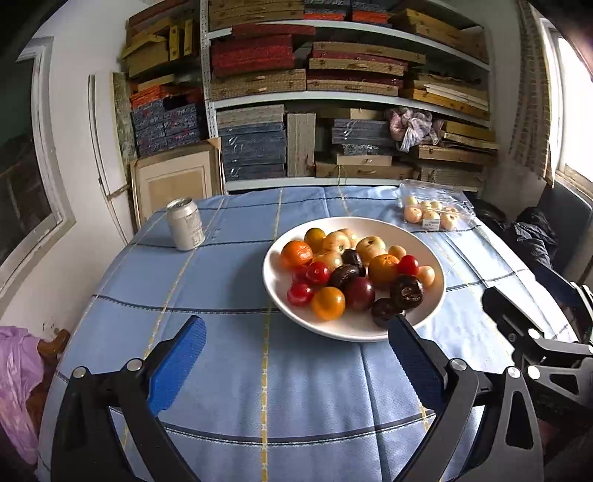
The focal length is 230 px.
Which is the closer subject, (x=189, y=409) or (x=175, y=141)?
(x=189, y=409)

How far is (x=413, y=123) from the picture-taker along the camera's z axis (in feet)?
3.458

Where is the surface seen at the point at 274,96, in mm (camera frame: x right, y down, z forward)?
(-130, -858, 1037)

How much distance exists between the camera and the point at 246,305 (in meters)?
0.297

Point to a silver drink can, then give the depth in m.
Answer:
[185, 223], 0.374 m

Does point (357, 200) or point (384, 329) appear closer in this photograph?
point (384, 329)

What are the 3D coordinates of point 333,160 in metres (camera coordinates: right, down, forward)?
(0.214, -0.564, 1.309)

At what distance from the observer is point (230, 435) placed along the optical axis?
15.8 cm

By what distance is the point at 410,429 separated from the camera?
0.494 ft

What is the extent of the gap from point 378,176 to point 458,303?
1.193 meters

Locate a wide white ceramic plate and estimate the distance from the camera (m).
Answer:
(430,255), 0.314 m

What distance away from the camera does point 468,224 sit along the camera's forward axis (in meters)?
0.425

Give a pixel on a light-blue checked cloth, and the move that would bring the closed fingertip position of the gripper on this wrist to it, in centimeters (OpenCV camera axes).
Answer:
[229,370], offset (-7.5, 9.5, 8.8)

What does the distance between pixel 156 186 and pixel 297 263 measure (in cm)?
130.5

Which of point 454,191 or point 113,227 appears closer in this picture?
point 454,191

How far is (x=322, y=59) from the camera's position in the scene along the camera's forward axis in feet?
2.933

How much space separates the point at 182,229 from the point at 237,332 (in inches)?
8.97

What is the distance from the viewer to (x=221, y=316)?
281 millimetres

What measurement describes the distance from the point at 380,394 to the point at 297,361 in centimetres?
9.8

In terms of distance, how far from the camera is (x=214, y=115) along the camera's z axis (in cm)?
109.2
